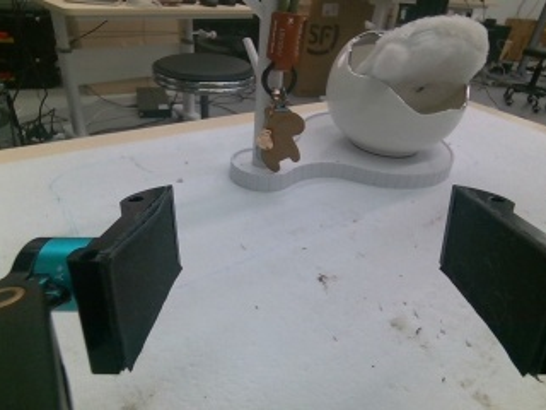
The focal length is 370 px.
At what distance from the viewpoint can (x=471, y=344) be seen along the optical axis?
0.665ft

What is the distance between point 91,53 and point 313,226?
1702 millimetres

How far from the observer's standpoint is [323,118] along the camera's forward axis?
0.453m

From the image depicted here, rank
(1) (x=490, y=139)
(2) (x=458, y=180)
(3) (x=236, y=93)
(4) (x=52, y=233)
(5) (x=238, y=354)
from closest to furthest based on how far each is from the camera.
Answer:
(5) (x=238, y=354)
(4) (x=52, y=233)
(2) (x=458, y=180)
(1) (x=490, y=139)
(3) (x=236, y=93)

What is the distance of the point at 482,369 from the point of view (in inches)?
7.46

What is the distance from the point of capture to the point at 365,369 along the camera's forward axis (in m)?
0.184

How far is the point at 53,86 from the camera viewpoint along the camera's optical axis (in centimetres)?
230.3

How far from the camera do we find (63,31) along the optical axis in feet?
4.747

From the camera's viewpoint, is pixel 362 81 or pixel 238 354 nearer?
pixel 238 354

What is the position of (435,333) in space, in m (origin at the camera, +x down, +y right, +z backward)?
(0.073, 0.092, -0.207)

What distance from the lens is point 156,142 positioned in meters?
0.384

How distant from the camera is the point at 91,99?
2257 millimetres

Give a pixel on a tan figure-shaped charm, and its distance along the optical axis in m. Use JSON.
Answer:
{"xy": [278, 135], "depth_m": 0.302}

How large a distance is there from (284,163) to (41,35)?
2429mm

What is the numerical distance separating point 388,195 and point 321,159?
70mm

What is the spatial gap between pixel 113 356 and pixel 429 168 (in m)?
0.348

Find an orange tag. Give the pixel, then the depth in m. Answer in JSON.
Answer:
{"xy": [287, 33], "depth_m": 0.262}

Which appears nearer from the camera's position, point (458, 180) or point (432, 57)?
point (432, 57)

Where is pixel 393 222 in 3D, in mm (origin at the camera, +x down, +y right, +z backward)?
(14, 97, -298)
